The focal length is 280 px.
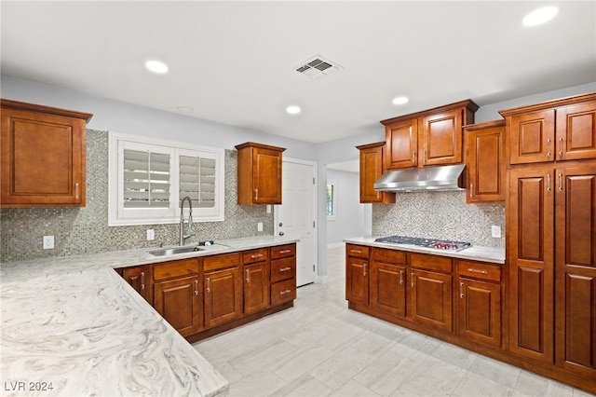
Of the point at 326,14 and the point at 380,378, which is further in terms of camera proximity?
the point at 380,378

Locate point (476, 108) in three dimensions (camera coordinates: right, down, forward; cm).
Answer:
(202, -102, 320)

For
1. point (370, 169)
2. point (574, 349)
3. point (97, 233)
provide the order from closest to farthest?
point (574, 349) → point (97, 233) → point (370, 169)

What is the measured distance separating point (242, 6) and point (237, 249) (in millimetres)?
2381

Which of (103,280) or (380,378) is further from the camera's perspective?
(380,378)

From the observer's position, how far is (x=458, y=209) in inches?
135

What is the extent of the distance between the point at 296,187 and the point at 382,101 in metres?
2.24

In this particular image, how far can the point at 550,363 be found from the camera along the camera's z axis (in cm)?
232

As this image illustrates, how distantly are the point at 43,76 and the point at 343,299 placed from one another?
168 inches

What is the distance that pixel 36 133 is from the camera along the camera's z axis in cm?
229

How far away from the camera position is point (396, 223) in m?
4.02

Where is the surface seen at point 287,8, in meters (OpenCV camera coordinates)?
(-0.06, -1.07, 1.60)

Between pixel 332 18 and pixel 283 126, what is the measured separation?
7.99 feet

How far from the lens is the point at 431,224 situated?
367 cm

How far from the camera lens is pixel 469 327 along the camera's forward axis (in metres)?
2.76

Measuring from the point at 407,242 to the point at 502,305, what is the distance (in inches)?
43.7

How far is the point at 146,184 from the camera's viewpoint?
10.6 feet

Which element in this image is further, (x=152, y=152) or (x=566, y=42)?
(x=152, y=152)

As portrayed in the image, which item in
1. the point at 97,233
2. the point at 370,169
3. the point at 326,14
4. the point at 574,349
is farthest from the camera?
the point at 370,169

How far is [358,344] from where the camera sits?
2.91 meters

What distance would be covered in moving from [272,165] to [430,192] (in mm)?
2166

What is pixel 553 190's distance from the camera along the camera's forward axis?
233cm

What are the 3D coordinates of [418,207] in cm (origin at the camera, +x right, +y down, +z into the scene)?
(162, 12, 380)
